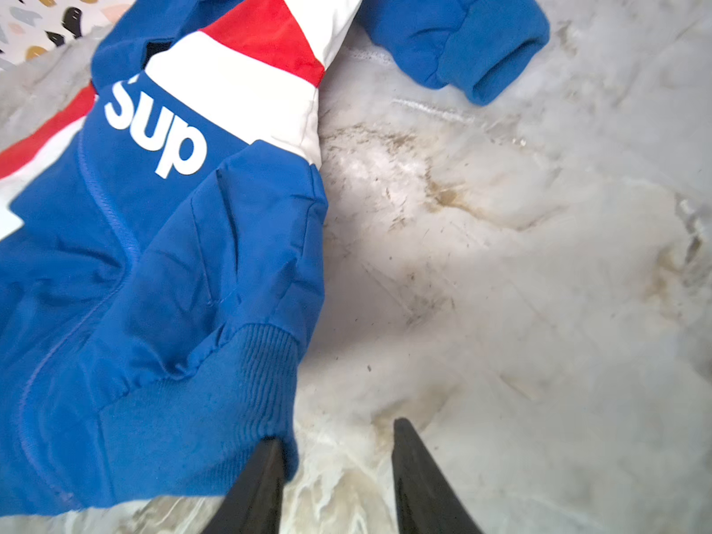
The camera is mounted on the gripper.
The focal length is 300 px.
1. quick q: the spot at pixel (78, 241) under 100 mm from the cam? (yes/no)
no
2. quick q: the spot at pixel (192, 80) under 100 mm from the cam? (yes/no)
no
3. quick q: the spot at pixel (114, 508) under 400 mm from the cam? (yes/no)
yes
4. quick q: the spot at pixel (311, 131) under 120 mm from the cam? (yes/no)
no
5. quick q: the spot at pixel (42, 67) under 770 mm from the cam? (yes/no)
yes
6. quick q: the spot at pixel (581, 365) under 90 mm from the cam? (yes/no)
no
